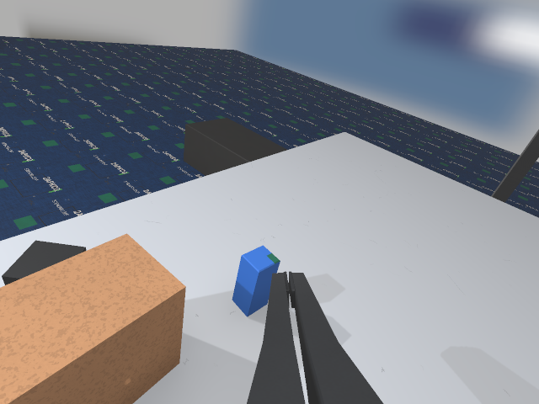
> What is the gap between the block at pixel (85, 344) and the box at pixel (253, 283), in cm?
6.2 centimeters.
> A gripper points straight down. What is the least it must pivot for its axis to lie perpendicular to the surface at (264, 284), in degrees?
90 degrees.
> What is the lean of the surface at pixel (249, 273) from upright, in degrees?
0 degrees.
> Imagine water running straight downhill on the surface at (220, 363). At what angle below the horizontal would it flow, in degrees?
0 degrees.
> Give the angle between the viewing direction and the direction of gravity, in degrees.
57 degrees.
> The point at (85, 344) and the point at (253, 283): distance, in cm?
12.0 centimeters.
